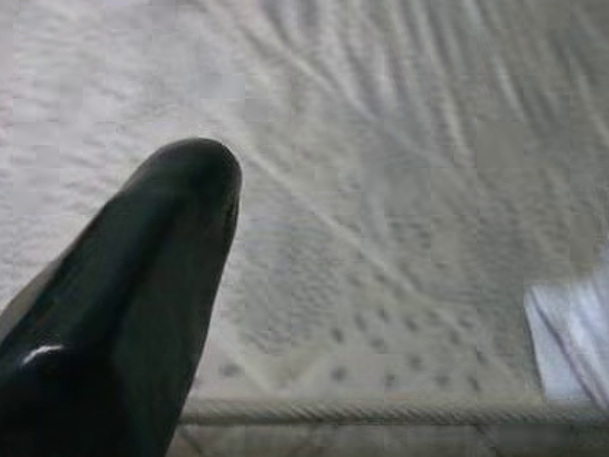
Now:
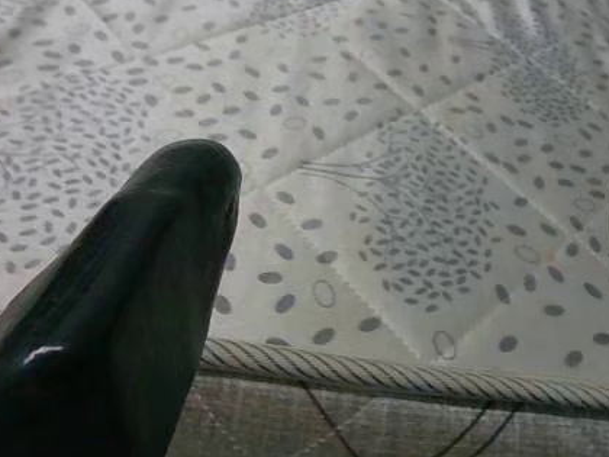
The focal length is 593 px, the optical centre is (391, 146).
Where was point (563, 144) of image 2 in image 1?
[403, 202]
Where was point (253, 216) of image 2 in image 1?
hidden
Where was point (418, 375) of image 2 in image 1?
[264, 406]
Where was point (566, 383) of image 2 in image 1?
[380, 401]
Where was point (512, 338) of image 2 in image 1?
[342, 370]
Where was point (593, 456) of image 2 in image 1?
[402, 452]
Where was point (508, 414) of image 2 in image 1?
[334, 429]
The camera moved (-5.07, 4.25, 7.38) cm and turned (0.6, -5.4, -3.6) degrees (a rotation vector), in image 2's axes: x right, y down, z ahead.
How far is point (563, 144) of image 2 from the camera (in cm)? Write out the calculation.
Match in image 1: (403, 202)
Lens distortion: small
With the camera's turn undone = (403, 202) rotated by (-0.6, 5.4, 3.6) degrees = (455, 211)
Disparity in x = 455 - 563 = -108 px
Pixels from centre = 455 - 391 = 64 px
Depth = (focal length * move right - pixels from centre * move ahead) / disparity = (593 * (-5.07) - 64 * 7.38) / (-108) = (-3006.51 - 472.32) / (-108) = -3478.83 / (-108) = 32.2 cm
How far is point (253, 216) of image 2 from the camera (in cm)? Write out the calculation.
Match in image 1: hidden, so can't triangulate
Estimated depth ~ 23.7 cm
